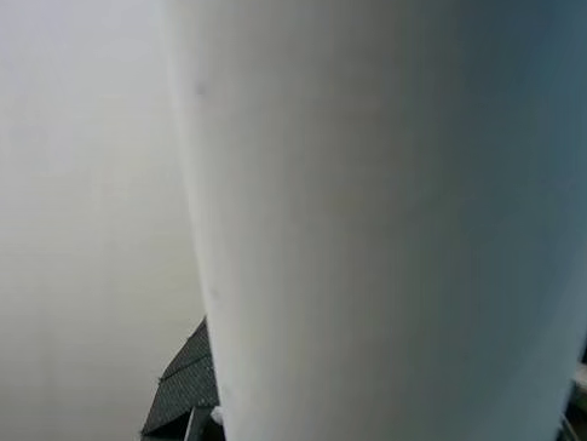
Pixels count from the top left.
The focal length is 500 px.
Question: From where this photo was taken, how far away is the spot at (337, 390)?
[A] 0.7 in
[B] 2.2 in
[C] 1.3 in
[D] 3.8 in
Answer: B

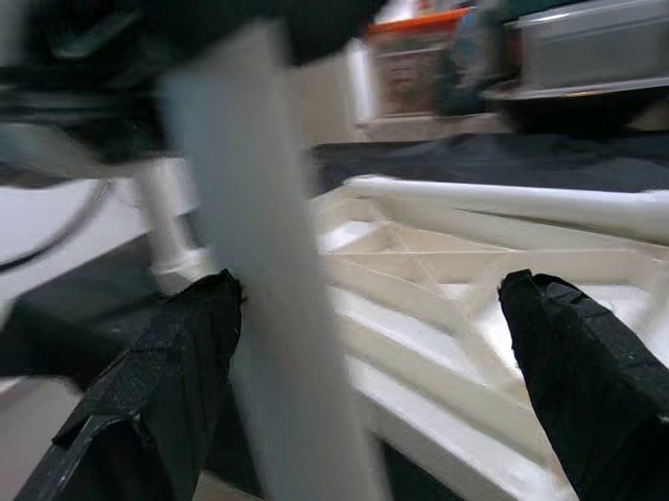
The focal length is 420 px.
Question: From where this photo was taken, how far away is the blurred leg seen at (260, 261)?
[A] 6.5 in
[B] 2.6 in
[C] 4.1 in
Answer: C

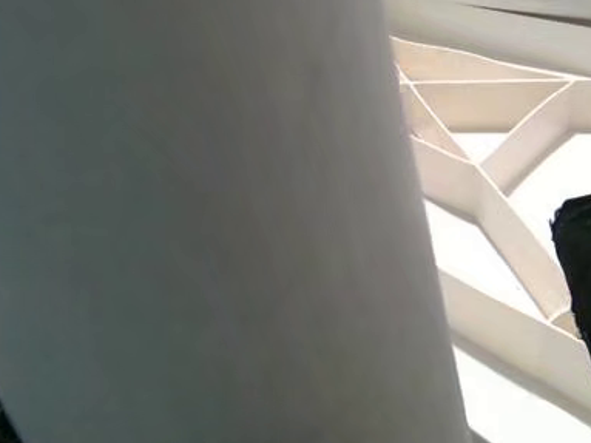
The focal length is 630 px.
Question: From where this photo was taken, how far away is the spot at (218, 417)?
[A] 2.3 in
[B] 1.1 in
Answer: A

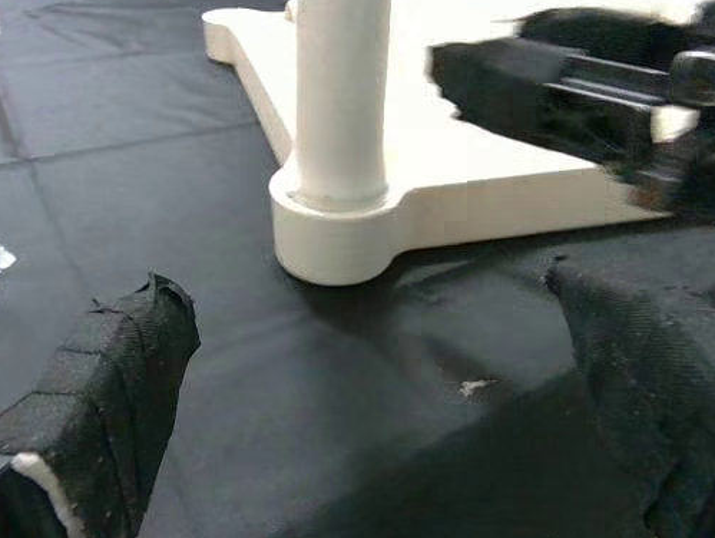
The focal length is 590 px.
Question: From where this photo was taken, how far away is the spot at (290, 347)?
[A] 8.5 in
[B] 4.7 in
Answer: A

